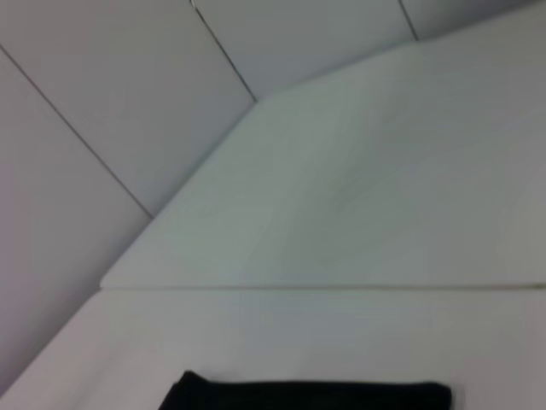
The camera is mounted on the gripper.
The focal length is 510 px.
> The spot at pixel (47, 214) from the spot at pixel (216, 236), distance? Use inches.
12.2
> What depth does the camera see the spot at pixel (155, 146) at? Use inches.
40.0
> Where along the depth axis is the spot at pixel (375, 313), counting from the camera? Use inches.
18.0
